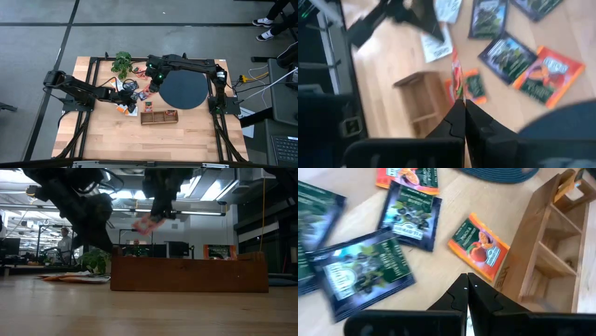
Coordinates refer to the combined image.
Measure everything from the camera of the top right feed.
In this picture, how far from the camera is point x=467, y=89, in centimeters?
28.7 centimeters

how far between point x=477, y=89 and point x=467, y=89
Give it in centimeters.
1.9 centimeters

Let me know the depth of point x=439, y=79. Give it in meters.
0.314 meters

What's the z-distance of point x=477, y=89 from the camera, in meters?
0.279 meters

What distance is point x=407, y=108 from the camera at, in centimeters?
30.8 centimeters

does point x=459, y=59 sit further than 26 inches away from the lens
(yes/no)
no

